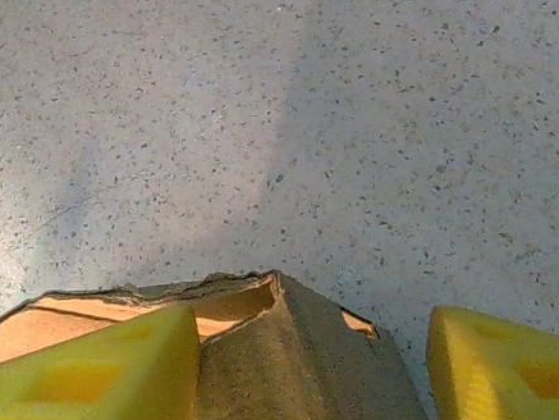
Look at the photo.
* **the cardboard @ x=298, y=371 distance (gripper tips):** 1.0 cm
